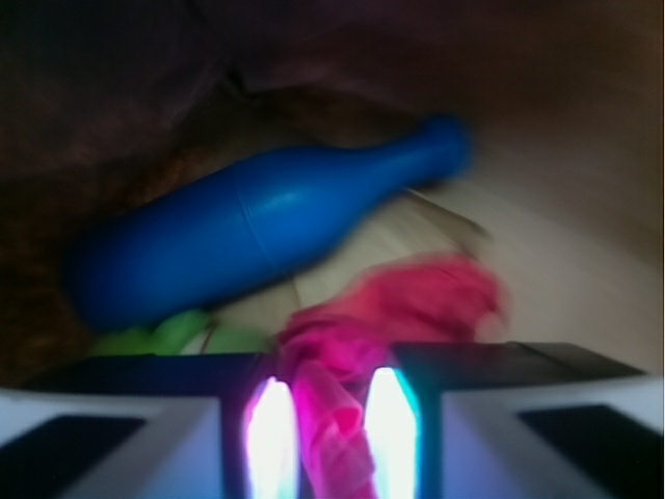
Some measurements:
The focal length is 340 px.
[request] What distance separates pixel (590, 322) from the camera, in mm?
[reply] About 100 mm.
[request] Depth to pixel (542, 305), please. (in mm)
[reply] Looks like 104 mm.
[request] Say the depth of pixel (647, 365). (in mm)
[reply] 95 mm.
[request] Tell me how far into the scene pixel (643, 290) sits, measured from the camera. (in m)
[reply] Close to 0.10 m.
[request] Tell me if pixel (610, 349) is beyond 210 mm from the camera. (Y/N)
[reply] N
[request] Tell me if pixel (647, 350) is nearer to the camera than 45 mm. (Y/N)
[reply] N
